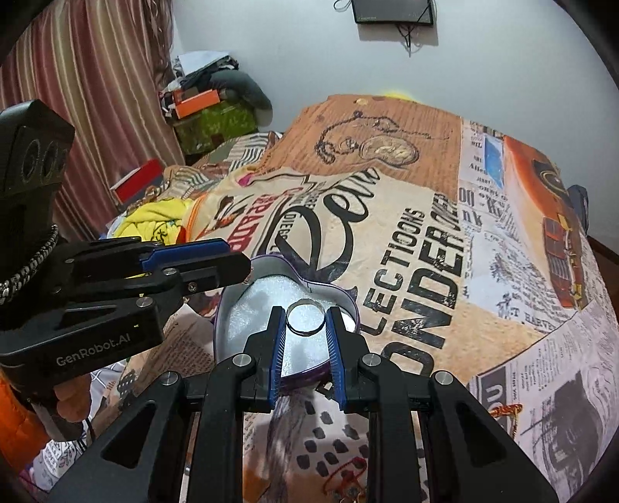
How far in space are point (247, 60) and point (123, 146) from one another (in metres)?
1.076

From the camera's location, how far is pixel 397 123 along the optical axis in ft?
1.621

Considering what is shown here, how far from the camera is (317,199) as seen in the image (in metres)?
0.262

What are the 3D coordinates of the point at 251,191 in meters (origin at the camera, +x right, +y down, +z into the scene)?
(-0.095, -0.123, 0.437)

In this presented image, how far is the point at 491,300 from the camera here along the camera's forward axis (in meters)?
0.148

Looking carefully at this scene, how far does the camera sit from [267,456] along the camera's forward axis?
0.374 feet

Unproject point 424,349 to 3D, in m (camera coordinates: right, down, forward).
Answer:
(0.087, 0.066, 0.144)

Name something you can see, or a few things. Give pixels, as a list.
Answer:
- plain silver band (305, 319)

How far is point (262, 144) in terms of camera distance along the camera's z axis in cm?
90.9

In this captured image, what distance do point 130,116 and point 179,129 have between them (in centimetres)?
43.5

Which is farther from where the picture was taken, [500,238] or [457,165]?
[457,165]

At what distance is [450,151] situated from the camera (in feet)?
1.329

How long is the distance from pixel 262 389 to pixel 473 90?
4.555 ft

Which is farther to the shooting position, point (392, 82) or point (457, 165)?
point (392, 82)

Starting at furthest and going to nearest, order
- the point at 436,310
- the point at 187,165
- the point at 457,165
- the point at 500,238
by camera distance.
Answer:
1. the point at 187,165
2. the point at 457,165
3. the point at 500,238
4. the point at 436,310

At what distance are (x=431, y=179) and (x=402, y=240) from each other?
237 mm

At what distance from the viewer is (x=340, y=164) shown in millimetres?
443

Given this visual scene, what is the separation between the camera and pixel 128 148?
1.269m
